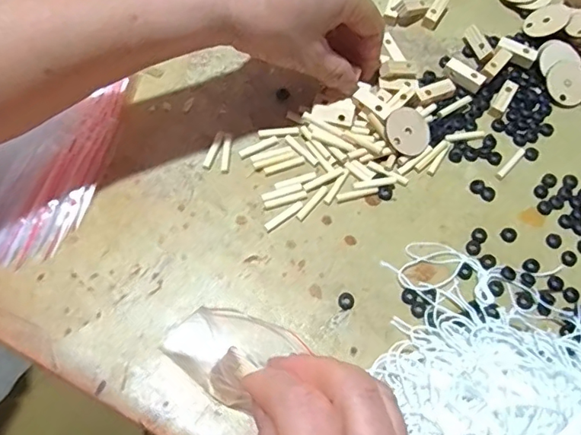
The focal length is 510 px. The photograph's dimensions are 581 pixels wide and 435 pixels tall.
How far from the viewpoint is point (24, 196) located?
13.09 inches

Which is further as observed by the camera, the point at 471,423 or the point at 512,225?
the point at 512,225

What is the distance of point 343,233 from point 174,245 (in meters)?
0.113

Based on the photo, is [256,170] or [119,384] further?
[256,170]

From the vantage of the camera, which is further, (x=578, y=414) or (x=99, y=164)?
(x=99, y=164)

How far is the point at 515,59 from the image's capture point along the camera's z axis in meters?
0.396

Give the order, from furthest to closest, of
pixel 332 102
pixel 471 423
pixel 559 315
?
pixel 332 102 → pixel 559 315 → pixel 471 423

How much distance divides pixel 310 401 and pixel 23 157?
26.5 cm

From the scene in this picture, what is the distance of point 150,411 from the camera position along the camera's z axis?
0.949 feet

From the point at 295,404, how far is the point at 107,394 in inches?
6.08

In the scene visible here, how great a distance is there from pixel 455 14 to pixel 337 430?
366mm

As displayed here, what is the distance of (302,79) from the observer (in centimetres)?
38.7

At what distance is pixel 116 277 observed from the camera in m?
0.324

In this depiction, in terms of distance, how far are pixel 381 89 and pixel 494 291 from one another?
16.6 cm

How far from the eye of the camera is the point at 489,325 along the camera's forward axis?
0.307 m

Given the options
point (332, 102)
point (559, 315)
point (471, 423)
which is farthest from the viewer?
point (332, 102)

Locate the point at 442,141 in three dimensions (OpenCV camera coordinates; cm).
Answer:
(11.0, -5.5, 36.9)

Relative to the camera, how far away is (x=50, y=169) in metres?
0.335

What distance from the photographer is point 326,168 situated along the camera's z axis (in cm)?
35.9

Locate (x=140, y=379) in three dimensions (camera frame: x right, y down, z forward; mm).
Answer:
(-88, 95, 297)

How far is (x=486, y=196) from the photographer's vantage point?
0.359 meters

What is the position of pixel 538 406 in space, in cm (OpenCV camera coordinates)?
(13.0, 9.9, 26.5)

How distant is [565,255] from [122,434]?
1.171ft
